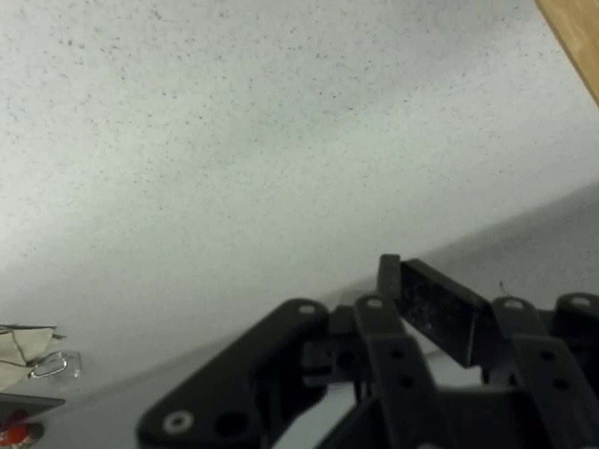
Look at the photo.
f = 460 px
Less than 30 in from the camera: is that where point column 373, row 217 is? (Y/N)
Y
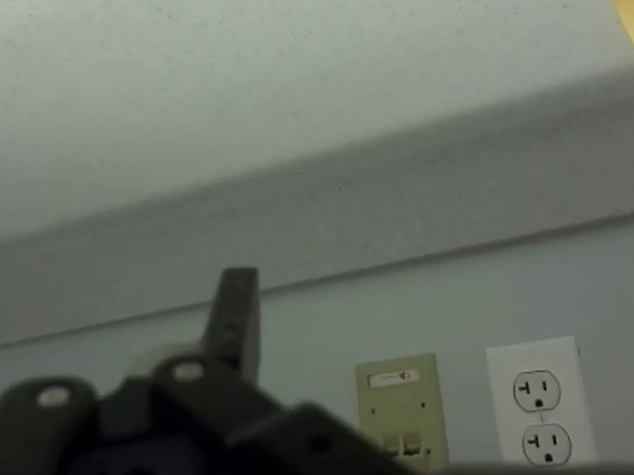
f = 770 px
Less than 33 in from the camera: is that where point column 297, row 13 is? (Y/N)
Y
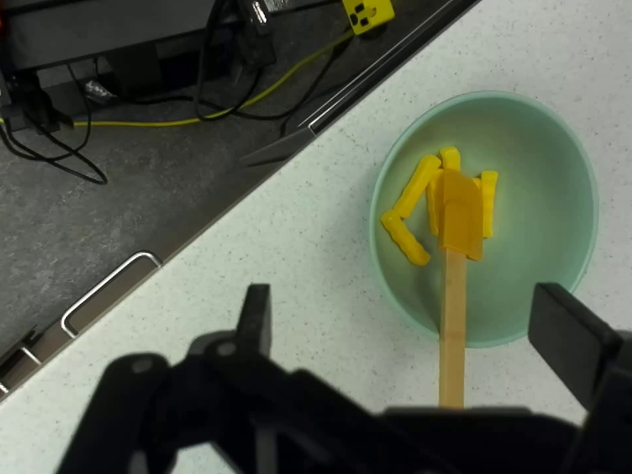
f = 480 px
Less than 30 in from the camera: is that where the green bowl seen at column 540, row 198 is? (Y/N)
Y
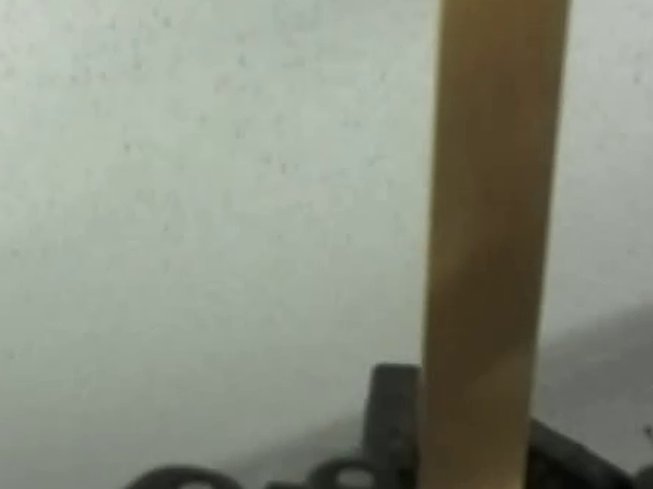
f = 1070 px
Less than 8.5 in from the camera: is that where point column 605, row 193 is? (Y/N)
N
